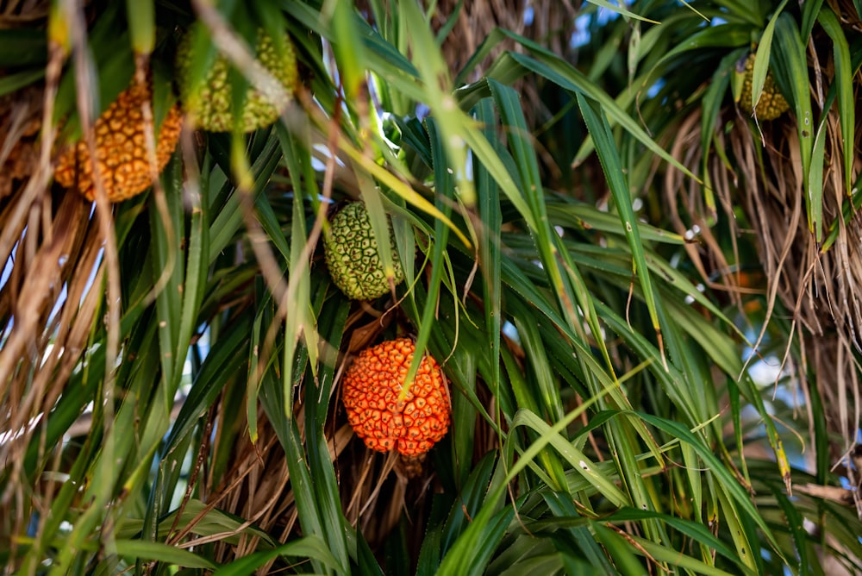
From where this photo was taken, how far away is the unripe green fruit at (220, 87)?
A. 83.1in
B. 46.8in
B
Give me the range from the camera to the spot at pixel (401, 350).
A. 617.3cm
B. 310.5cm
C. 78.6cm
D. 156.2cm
D
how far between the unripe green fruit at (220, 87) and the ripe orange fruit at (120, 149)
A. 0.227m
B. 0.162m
B
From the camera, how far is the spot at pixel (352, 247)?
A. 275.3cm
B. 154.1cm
B
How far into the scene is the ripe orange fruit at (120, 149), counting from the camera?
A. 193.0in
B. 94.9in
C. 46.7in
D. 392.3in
C
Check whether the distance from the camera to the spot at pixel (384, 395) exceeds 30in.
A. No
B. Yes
B
